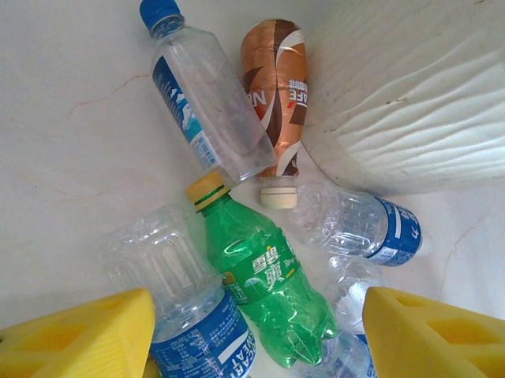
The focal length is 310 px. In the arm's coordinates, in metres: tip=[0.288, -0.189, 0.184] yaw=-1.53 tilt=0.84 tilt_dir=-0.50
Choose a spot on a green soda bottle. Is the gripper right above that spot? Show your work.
Green soda bottle: at (249, 251)
Going straight down, the gripper lands at: (168, 285)
Offset right in the picture ≈ 0.057 m
Offset up in the picture ≈ 0.021 m
Picture right, in the arm's axes = (cos(yaw), sin(yaw)) = (cos(-1.53), sin(-1.53)) = (0.041, -0.999)
Picture up, in the arm's axes = (-sin(yaw), cos(yaw)) = (0.999, 0.041)
Move = offset right · picture right + offset up · picture up = 0.057 · (0.041, -0.999) + 0.021 · (0.999, 0.041) = (0.023, -0.056) m
New position = tip + move = (0.288, -0.189) + (0.023, -0.056) = (0.311, -0.245) m
Distance to move = √(0.023² + (-0.056)²) = 0.061 m
Lined up (within 0.02 m)? 0.061 ≥ 0.02, so no
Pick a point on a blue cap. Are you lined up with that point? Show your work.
Blue cap: at (155, 11)
Going straight down, the gripper lands at: (168, 285)
Offset right in the picture ≈ -0.019 m
Offset up in the picture ≈ 0.203 m
Picture right, in the arm's axes = (cos(yaw), sin(yaw)) = (cos(-1.53), sin(-1.53)) = (0.041, -0.999)
Picture up, in the arm's axes = (-sin(yaw), cos(yaw)) = (0.999, 0.041)
Move = offset right · picture right + offset up · picture up = -0.019 · (0.041, -0.999) + 0.203 · (0.999, 0.041) = (0.202, 0.027) m
New position = tip + move = (0.288, -0.189) + (0.202, 0.027) = (0.490, -0.162) m
Distance to move = √(0.202² + 0.027²) = 0.204 m
Lined up (within 0.02 m)? 0.204 ≥ 0.02, so no
